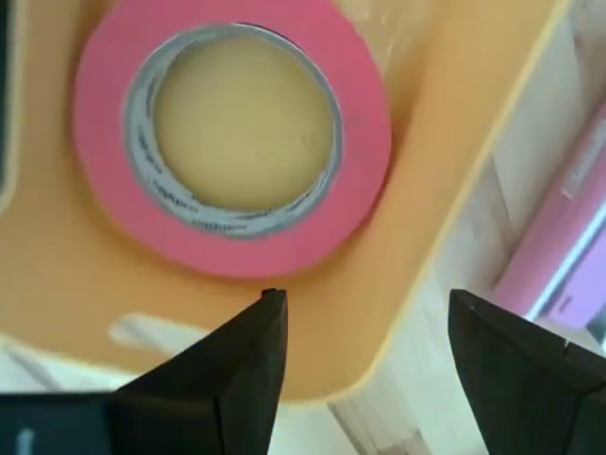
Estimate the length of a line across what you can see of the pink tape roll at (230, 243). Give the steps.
True size ≈ 11.8 cm
Edges: (74, 138), (390, 138)
Size in pixels = 390 − 74 = 316 px
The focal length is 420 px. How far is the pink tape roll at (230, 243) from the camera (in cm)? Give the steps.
Distance = focal length × true size / size in pixels = 420 × 11.8 / 316 = 15.7 cm
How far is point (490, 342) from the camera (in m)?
0.083
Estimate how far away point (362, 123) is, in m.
0.151
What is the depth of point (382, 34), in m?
0.173
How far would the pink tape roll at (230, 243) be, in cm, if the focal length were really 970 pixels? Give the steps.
Distance = focal length × true size / size in pixels = 970 × 11.8 / 316 = 36.2 cm
